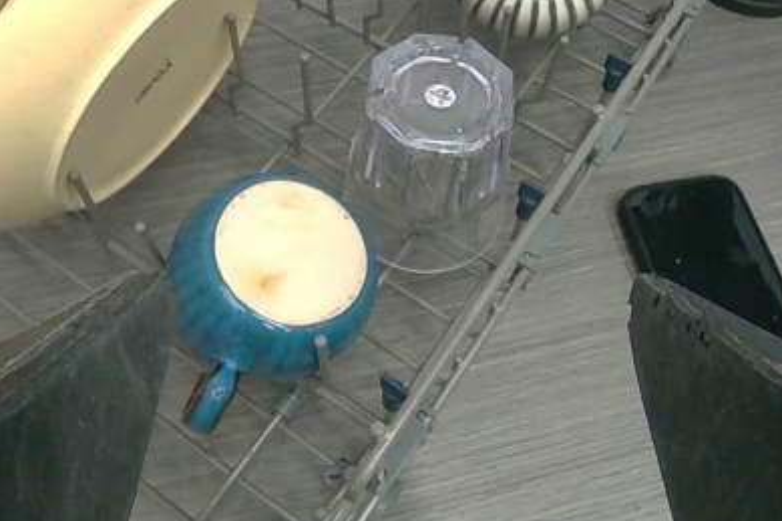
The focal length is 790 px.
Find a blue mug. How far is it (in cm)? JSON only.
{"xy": [270, 266], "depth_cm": 30.1}
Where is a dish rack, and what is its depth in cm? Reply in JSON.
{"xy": [252, 509], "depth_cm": 36.5}
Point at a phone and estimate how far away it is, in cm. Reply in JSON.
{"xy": [690, 232], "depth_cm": 44.6}
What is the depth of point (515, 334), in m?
0.420
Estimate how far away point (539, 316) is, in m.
0.426
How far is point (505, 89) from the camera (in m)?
0.341
